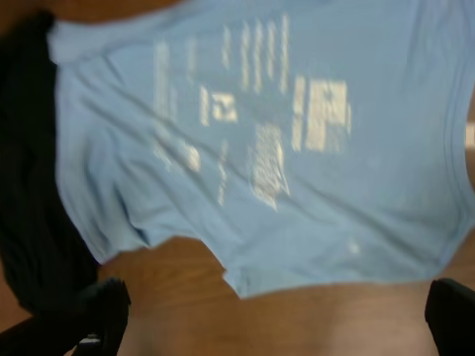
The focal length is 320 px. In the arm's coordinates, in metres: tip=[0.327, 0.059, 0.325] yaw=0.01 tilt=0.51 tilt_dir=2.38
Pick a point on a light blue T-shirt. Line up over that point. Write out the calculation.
Light blue T-shirt: at (263, 115)
Spot straight below the gripper: (378, 185)
Gap right in the image ~ -0.161 m
Gap up in the image ~ 0.095 m
Image right, in the arm's axes = (cos(yaw), sin(yaw)) = (cos(0.01), sin(0.01)) = (1.000, 0.010)
Image up, in the arm's axes = (-sin(yaw), cos(yaw)) = (-0.010, 1.000)
Move = gap right * image right + gap up * image up = -0.161 * (1.000, 0.010) + 0.095 * (-0.010, 1.000) = (-0.162, 0.093) m
Target = tip + move = (0.327, 0.059) + (-0.162, 0.093) = (0.165, 0.152) m
Length of the move = sqrt((-0.162)**2 + 0.093**2) = 0.187 m
Lined up already (within 0.02 m)? 0.187 >= 0.02, so no
